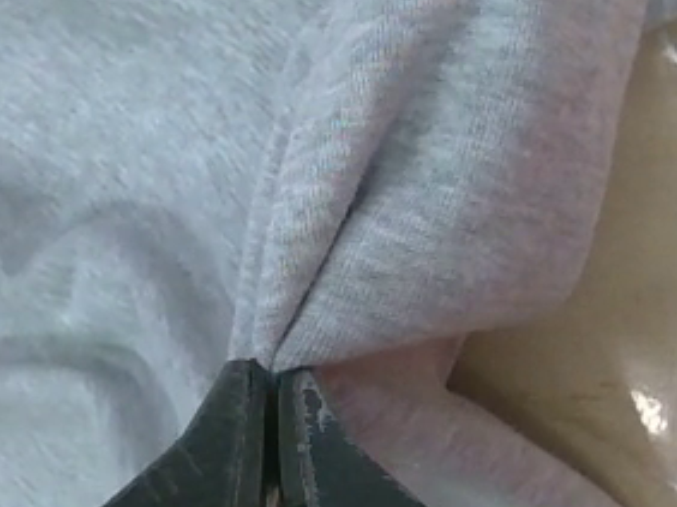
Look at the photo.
[request] Find the real distance, not the image one, between point (49, 191) and point (531, 428).
[reply] It comes to 0.154 m.
[request] Which lies at a shorter distance from the camera: point (99, 265) or point (531, 428)?
[reply] point (531, 428)
[request] How much distance lies between point (198, 128) and point (99, 265), point to point?
[reply] About 0.052 m apart.
[request] So how far away from us is point (49, 191) in this picture?
[reply] It's roughly 0.279 m from the lens.
[request] Range to point (198, 128)?
[reply] 0.257 m, roughly.
[request] From where the camera is, is point (39, 306) the more distant one compared to point (265, 22)? Write 1 for yes and 0 for no.
[reply] 1
